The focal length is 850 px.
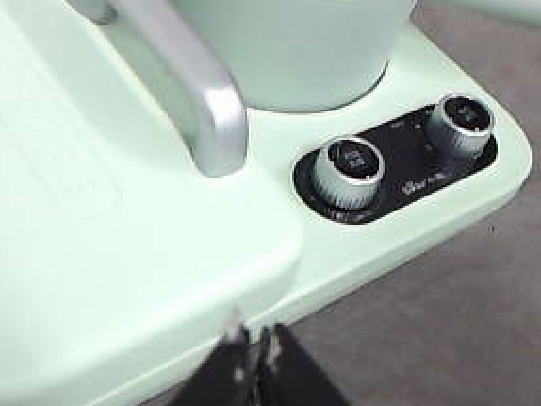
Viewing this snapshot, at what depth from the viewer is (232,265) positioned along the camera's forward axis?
34.7cm

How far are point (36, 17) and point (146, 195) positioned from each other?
119mm

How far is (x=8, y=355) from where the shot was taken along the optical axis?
0.993 feet

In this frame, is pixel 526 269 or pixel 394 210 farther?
pixel 526 269

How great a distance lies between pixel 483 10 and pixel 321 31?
12.2 cm

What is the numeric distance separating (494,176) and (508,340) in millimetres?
88

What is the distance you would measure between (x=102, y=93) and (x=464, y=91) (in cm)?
22.7

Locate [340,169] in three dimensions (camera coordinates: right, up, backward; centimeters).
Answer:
(3.4, 1.7, -42.1)

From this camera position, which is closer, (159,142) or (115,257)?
(115,257)

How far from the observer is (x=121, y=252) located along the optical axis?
0.338m

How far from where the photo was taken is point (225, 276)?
34.3 cm

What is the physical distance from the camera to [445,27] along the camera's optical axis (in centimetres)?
64.5

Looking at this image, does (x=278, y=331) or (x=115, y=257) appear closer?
(x=278, y=331)

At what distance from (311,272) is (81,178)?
4.41 inches

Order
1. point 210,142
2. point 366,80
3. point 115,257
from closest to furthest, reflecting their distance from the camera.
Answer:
1. point 115,257
2. point 210,142
3. point 366,80

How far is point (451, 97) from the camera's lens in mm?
469

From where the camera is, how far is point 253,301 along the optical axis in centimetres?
35.6

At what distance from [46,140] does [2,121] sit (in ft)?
0.069

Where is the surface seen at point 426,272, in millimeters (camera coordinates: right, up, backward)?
(88, -39, -486)

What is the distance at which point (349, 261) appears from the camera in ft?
1.322

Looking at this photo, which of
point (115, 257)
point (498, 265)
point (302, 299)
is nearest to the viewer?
point (115, 257)

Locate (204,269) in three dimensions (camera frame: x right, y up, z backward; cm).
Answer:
(-2.6, -2.6, -34.2)

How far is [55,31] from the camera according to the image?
409 millimetres
